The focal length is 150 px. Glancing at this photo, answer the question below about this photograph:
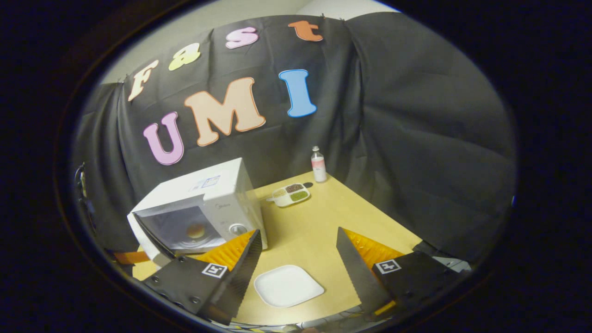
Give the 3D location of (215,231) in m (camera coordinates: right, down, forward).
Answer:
(-0.286, 0.248, 0.427)

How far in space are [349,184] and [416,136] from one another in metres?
0.553

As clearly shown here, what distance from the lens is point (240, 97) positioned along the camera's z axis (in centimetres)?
59.7

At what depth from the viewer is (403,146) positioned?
0.587 metres

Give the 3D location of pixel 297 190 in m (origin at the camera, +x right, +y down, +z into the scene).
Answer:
(0.004, 0.101, 0.655)

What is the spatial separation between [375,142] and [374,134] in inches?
1.91

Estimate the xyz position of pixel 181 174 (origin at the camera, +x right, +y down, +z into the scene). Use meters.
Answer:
(-0.617, 0.026, 0.624)

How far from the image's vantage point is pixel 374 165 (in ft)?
2.682

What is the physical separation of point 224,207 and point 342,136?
2.431 ft

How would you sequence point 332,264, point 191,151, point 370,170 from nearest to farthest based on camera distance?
point 332,264
point 191,151
point 370,170

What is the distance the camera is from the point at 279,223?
0.488m

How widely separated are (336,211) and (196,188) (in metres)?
0.442

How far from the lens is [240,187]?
33.6 cm

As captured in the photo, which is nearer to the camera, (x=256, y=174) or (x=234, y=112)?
(x=234, y=112)

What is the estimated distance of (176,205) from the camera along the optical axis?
0.890 feet

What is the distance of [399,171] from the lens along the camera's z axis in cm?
65.2

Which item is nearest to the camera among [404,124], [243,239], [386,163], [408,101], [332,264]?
[243,239]

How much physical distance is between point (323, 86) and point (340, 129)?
0.294 metres

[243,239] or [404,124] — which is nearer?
[243,239]

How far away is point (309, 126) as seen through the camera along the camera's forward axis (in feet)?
2.460

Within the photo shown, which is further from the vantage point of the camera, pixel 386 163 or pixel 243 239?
pixel 386 163

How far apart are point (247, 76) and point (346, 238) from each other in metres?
0.797

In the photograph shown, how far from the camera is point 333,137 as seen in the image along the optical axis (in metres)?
0.797
